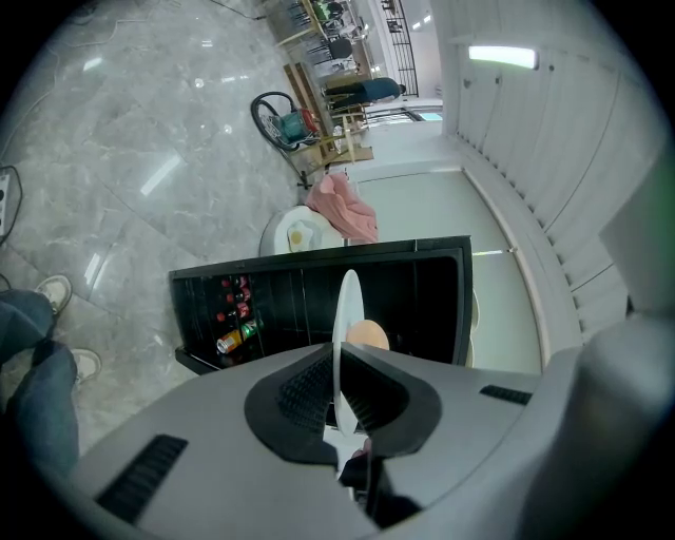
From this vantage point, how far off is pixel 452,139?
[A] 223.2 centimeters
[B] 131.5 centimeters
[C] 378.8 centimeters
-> [A]
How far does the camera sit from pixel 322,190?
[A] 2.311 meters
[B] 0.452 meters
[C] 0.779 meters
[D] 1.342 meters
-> [D]
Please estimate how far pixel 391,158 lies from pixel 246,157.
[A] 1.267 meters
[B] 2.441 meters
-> [B]
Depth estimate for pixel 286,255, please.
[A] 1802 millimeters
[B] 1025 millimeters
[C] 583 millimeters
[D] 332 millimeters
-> [D]
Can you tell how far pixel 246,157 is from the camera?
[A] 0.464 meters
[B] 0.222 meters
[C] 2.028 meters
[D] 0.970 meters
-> [D]
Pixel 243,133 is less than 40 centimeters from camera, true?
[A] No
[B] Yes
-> [A]
